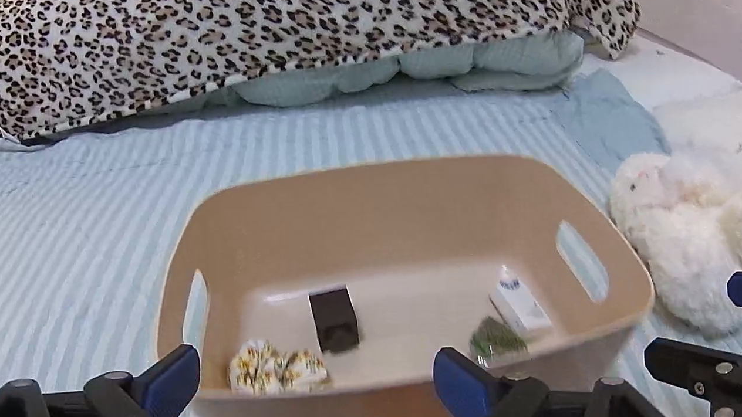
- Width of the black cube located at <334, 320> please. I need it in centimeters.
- approx. 3.3 cm
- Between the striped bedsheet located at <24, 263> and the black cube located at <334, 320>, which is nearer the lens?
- the black cube
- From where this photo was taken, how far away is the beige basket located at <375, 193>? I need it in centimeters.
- approx. 36.0 cm
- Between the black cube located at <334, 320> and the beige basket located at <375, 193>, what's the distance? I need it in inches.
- approx. 4.3 in
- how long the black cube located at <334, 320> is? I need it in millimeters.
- approx. 53 mm
